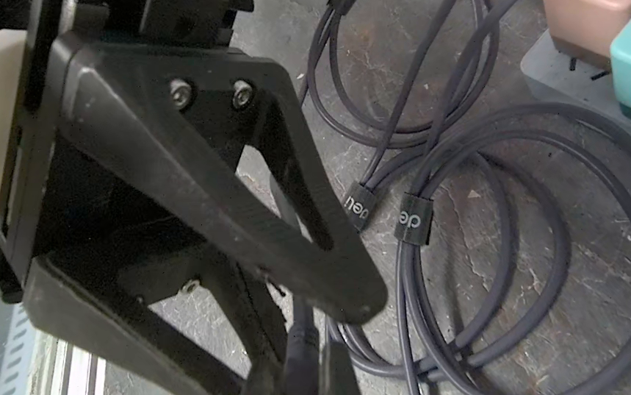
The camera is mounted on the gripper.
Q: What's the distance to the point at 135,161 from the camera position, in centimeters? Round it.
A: 10
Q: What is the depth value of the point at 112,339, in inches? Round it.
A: 5
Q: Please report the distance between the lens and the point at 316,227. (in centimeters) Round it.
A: 12
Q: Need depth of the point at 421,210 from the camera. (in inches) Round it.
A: 10
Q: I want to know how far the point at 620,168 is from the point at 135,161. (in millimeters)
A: 225
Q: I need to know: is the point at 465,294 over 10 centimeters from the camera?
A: yep
